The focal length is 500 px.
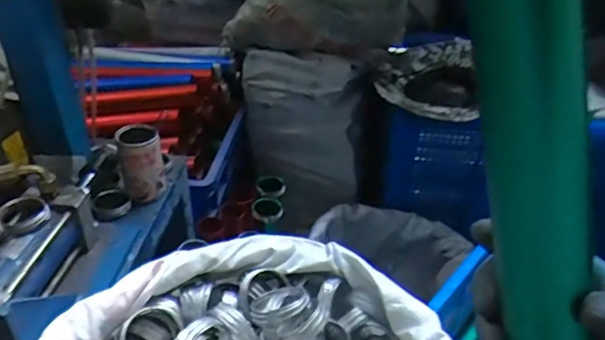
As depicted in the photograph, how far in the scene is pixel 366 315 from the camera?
495 millimetres

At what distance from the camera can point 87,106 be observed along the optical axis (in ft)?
3.136

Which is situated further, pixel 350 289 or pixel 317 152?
pixel 317 152

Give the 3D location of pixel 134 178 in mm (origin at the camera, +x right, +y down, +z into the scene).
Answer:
(-257, 12, 764)

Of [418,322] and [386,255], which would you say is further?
[386,255]

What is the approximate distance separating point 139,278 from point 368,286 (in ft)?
0.751

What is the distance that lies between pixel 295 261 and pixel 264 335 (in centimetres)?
9.3

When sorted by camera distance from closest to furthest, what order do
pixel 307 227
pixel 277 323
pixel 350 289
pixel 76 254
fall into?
pixel 277 323, pixel 350 289, pixel 76 254, pixel 307 227

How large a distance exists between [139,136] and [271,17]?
1.636 ft

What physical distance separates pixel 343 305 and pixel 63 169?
501mm

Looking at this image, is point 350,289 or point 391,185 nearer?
point 350,289

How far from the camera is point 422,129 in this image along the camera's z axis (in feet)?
3.373

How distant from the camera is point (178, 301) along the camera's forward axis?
1.670ft

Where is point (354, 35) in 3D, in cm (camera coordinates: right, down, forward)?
(11.0, -28.4, 105.3)

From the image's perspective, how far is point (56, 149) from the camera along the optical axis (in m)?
0.756

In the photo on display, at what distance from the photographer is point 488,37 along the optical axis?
398 mm

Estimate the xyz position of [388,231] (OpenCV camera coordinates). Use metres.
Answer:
(0.202, 0.145, 1.175)

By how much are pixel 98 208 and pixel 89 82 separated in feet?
1.013

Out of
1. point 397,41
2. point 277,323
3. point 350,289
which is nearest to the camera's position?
point 277,323

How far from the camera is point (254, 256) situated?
53.4cm

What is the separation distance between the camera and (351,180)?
1.190 m

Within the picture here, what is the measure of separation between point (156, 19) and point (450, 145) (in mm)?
881

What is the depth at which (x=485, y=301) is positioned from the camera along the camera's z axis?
0.316 meters
